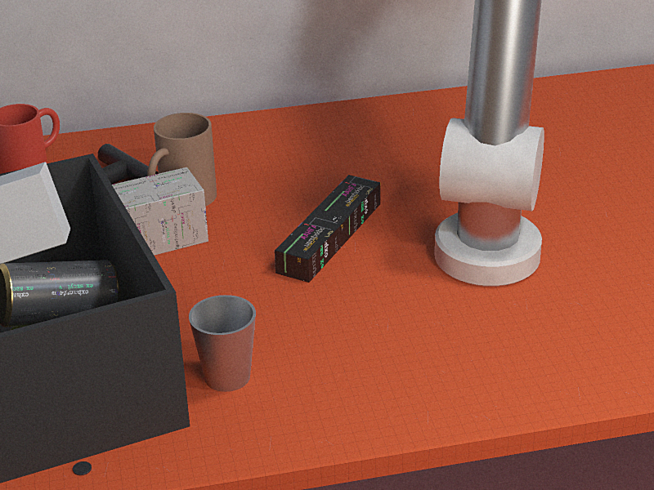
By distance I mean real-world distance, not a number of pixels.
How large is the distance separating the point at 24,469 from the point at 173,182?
0.454 meters

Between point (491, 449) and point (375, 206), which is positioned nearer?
point (491, 449)

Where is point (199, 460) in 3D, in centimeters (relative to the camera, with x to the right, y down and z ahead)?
(-12.7, 21.4, 128.7)

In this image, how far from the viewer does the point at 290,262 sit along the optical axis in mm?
1536

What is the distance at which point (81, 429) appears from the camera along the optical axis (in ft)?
4.177

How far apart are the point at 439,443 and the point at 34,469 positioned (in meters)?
0.402

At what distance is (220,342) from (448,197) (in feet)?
1.119

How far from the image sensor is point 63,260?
59.55 inches

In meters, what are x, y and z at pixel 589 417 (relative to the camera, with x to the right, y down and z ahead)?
(0.270, 0.177, 1.327)

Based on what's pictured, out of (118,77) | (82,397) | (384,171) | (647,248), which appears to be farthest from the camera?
(118,77)

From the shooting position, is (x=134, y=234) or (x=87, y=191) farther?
(x=87, y=191)

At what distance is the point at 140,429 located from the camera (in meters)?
1.304

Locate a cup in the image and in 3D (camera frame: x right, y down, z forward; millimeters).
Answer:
[226,349], at (-103, 107, 1333)

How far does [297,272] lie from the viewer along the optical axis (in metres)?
1.538

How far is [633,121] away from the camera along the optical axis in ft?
6.106

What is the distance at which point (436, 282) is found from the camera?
153.4 centimetres

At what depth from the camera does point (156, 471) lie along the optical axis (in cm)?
127.5

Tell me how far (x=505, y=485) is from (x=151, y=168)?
3.629 feet
